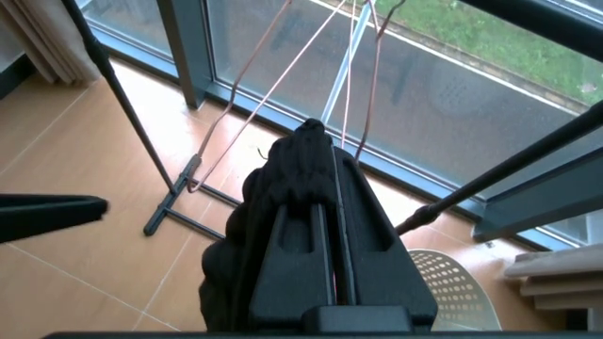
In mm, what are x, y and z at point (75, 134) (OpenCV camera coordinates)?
(-1004, -161, 1358)

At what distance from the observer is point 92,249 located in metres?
1.18

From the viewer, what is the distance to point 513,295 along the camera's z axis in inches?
52.95

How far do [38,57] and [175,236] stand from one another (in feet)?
3.11

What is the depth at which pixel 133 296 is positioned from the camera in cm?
113.9

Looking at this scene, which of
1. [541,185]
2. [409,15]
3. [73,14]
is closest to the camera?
[73,14]

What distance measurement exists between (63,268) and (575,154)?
189.1cm

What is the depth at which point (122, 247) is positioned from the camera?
1.20m

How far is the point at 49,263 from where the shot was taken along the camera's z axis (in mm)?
1140

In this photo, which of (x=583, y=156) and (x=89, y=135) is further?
(x=89, y=135)

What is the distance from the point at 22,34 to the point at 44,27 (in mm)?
99

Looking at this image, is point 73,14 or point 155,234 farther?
point 155,234

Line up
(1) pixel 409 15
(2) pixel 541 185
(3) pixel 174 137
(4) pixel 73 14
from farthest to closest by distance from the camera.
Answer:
(3) pixel 174 137, (2) pixel 541 185, (1) pixel 409 15, (4) pixel 73 14

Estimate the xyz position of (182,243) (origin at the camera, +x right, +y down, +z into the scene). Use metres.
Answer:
(-0.479, 0.299, 1.242)

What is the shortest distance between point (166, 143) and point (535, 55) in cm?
140.1

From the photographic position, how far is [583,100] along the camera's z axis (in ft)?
2.91

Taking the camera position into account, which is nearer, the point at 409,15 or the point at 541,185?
the point at 409,15

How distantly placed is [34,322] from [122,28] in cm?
131.5

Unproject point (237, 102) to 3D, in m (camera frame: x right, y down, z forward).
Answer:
(-0.300, -0.328, 1.479)

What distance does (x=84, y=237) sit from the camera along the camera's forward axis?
3.913 ft

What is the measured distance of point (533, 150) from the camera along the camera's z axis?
1.107 ft

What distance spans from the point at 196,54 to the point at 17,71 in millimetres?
850

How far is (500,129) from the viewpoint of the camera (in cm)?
107.5
